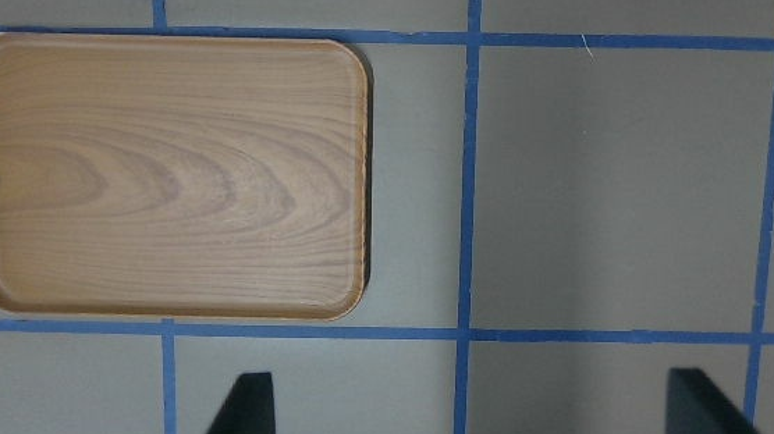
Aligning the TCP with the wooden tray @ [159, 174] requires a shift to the left.
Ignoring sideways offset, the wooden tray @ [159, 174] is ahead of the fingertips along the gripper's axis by 0.35 meters.
